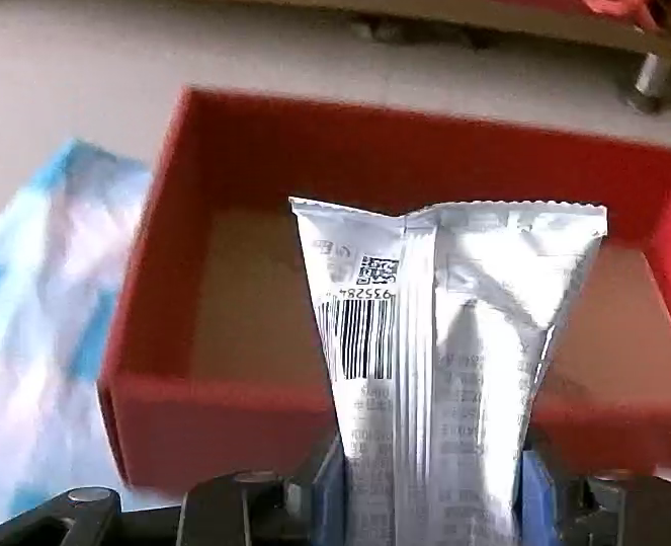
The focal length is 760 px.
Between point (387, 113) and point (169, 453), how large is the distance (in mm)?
198

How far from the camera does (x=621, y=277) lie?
396mm

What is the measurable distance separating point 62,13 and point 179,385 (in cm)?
96.0

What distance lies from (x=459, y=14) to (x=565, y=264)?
816mm

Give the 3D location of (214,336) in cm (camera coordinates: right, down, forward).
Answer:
(-5.5, 2.8, 33.8)

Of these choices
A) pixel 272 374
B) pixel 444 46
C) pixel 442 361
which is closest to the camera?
pixel 442 361

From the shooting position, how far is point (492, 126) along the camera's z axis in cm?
37.2

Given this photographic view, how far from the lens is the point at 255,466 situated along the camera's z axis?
0.860 feet

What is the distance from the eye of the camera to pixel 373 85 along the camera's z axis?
953 mm

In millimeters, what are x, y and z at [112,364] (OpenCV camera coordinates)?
(-73, 29, 237)

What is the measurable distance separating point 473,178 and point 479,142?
22mm

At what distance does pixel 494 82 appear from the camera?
985mm

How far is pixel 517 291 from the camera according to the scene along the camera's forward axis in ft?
0.467

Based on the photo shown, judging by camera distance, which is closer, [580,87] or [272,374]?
[272,374]

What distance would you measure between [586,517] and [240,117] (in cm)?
30.3

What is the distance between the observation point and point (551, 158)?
38.3 cm

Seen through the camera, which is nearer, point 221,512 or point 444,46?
point 221,512

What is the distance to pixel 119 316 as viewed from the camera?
253 millimetres

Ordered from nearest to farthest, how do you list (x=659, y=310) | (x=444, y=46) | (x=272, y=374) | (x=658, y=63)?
(x=272, y=374) → (x=659, y=310) → (x=658, y=63) → (x=444, y=46)

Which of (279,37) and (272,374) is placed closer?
(272,374)

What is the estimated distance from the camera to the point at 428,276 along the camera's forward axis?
146 mm

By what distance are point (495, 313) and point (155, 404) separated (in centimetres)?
13.5

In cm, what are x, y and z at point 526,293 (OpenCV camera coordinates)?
(3.7, 0.4, 14.2)
